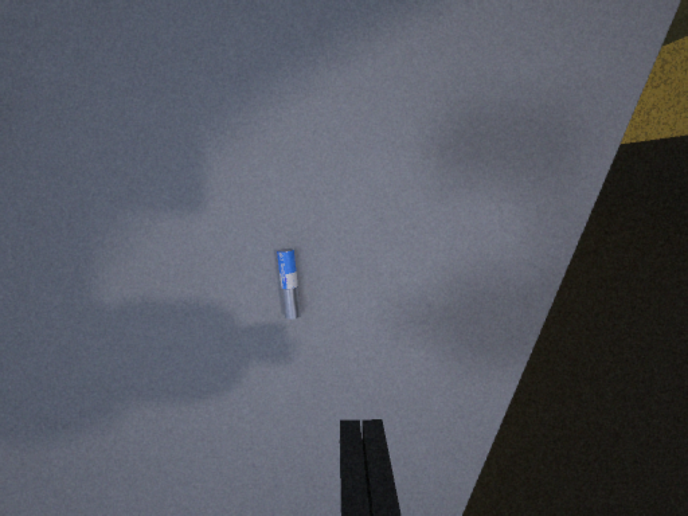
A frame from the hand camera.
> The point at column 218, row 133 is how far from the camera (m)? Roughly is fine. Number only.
0.20
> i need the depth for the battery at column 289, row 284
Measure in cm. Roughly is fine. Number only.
21
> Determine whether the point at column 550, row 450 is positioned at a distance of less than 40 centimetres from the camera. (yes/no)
no
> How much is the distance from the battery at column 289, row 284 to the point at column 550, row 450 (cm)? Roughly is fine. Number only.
68
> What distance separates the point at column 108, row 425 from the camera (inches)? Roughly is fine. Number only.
10
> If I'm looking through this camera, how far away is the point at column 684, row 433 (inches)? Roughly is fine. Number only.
17
